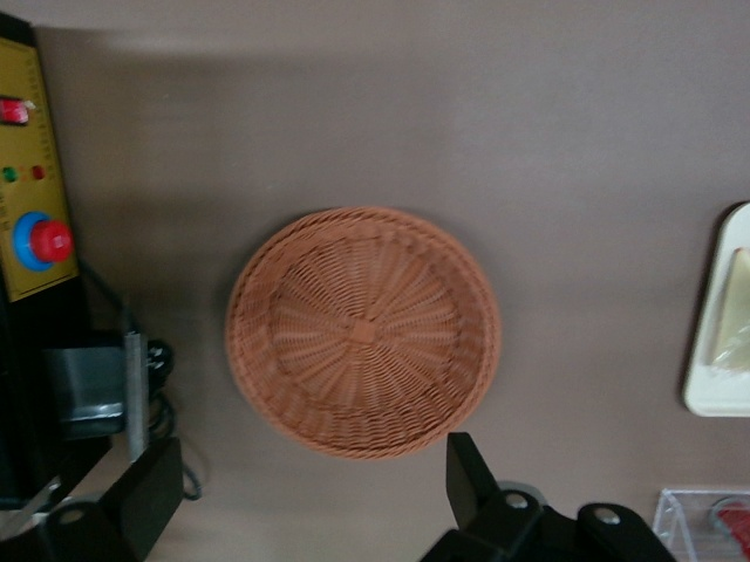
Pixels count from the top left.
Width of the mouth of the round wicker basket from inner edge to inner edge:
27 cm
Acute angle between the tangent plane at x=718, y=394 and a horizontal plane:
1 degree
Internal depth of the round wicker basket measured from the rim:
4 cm
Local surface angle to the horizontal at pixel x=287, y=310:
1 degree
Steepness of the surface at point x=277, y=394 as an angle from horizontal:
56 degrees
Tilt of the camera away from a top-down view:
16 degrees
